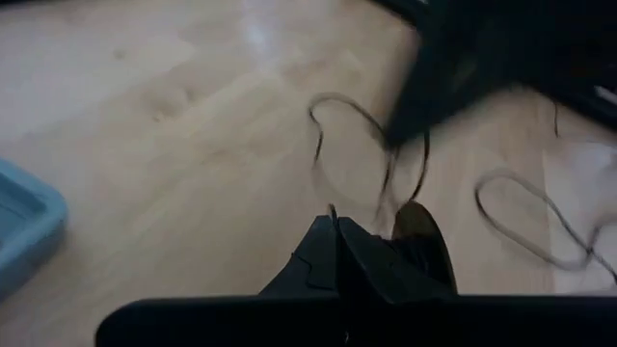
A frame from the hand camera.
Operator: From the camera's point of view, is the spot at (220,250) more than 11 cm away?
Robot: Yes
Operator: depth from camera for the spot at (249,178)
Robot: Roughly 21.2 cm
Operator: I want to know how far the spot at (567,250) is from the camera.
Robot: Roughly 26.6 cm
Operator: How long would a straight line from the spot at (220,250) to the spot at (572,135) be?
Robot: Roughly 49.0 cm
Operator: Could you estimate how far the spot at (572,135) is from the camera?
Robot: Roughly 42.4 cm
